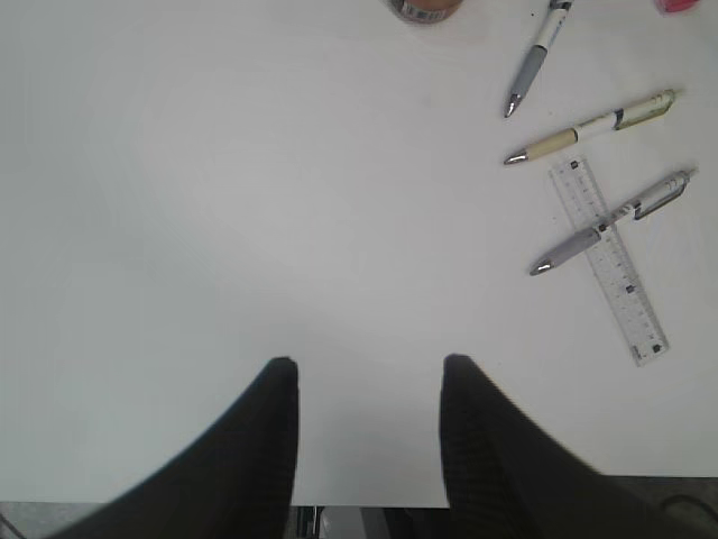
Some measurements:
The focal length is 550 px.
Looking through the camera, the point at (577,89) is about 0.41 meters away.
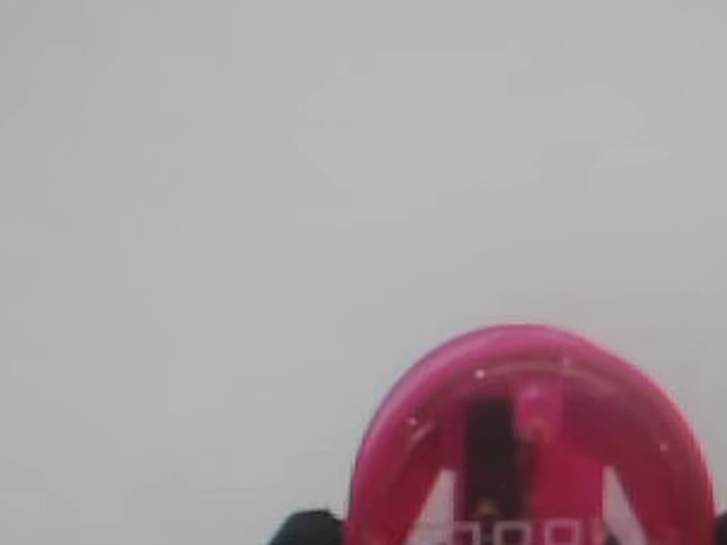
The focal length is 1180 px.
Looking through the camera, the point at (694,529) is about 0.11 meters away.
